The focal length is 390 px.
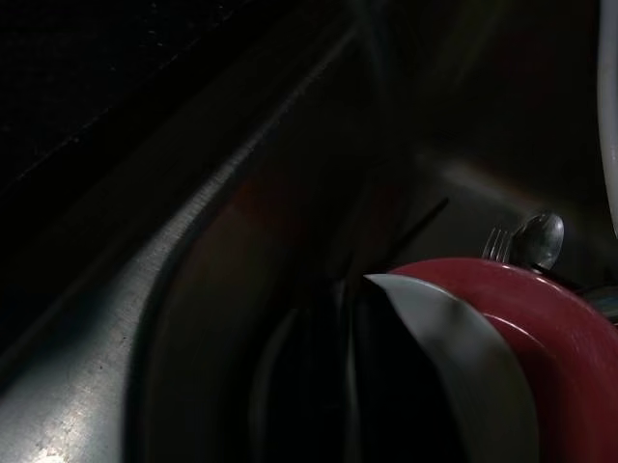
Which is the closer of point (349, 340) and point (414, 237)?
point (349, 340)

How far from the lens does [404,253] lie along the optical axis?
0.357 meters

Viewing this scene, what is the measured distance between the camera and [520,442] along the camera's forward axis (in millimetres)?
209

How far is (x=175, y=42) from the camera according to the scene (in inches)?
4.41

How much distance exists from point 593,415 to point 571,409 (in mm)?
10

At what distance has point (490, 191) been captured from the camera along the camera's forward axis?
15.04 inches

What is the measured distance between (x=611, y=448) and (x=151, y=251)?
254 mm

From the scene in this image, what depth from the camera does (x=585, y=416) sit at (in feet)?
0.720

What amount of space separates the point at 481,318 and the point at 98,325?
0.687 ft

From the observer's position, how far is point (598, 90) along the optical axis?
0.262 meters

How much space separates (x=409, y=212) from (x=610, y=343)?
0.186 metres

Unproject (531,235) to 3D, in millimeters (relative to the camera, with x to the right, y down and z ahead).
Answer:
(208, 12, 362)

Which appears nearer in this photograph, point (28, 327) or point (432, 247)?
point (28, 327)

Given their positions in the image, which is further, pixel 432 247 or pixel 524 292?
pixel 432 247

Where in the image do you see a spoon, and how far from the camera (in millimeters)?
(541, 237), 358 millimeters

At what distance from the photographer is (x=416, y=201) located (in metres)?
0.378

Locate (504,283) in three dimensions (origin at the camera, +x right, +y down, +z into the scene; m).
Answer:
(0.131, 0.041, 0.259)

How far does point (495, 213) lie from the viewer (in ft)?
1.241
